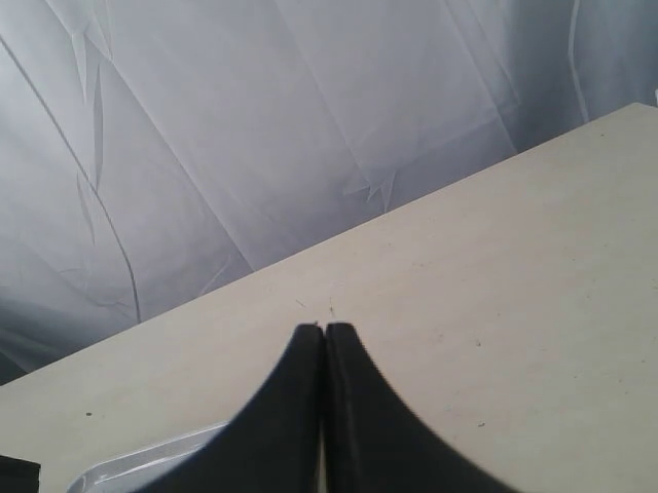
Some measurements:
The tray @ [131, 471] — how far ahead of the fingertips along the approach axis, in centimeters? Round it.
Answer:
26
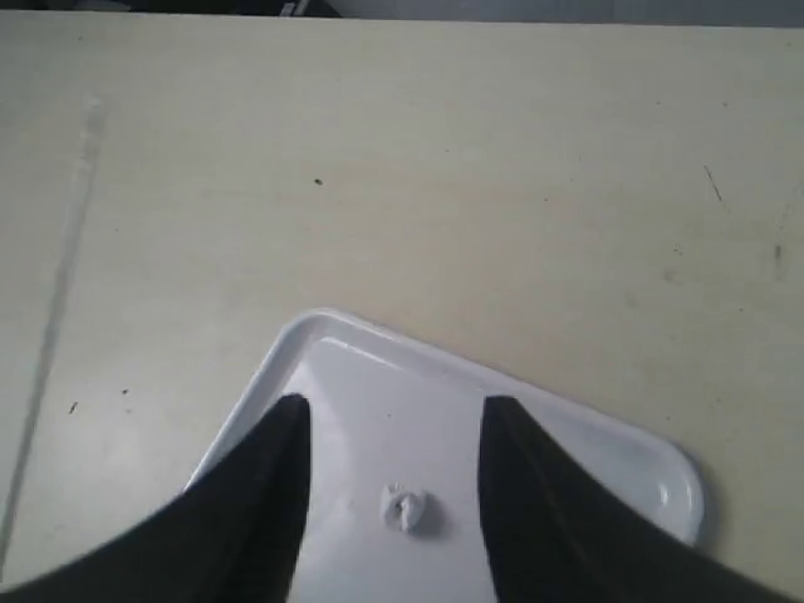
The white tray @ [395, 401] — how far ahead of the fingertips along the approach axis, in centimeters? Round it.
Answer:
22
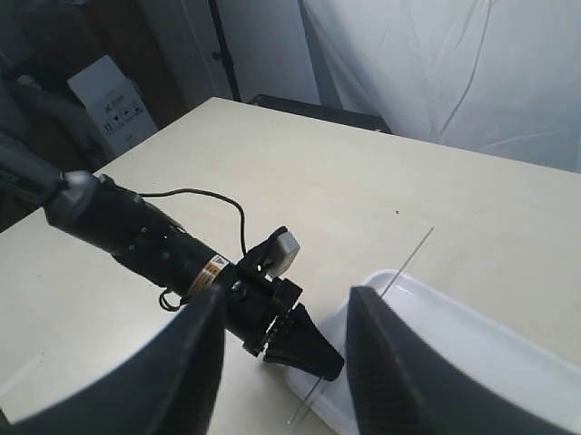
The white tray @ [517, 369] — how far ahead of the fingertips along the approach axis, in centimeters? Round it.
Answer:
25
